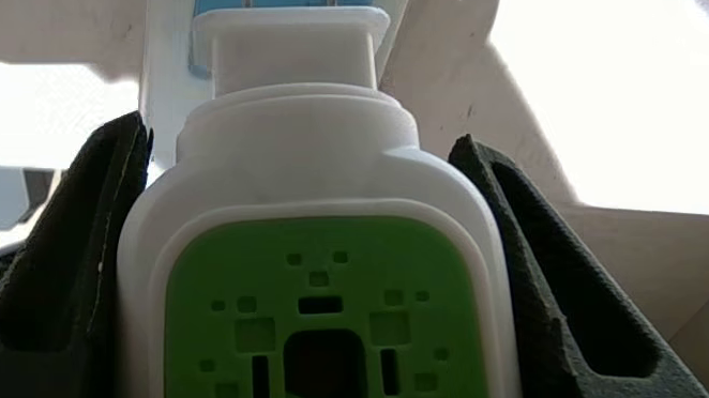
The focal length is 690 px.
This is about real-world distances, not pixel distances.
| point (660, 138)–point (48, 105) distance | 18 centimetres. |
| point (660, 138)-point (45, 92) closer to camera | Point (45, 92). |
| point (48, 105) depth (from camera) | 17 centimetres. |
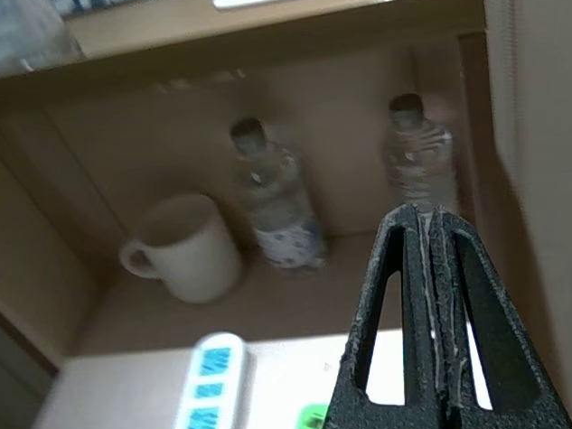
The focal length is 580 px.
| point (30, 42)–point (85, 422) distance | 41 centimetres. |
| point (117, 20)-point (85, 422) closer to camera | Point (117, 20). |
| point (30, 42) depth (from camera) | 42 centimetres. |
